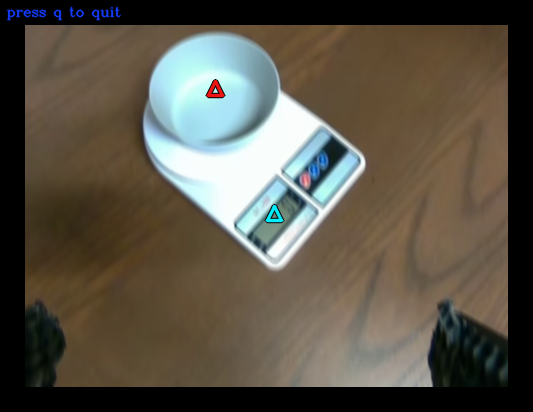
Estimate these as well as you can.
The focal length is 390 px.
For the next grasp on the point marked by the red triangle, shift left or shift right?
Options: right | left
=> left
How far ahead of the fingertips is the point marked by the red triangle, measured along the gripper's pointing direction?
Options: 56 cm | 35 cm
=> 35 cm
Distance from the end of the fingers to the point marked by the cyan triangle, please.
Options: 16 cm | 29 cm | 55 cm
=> 29 cm
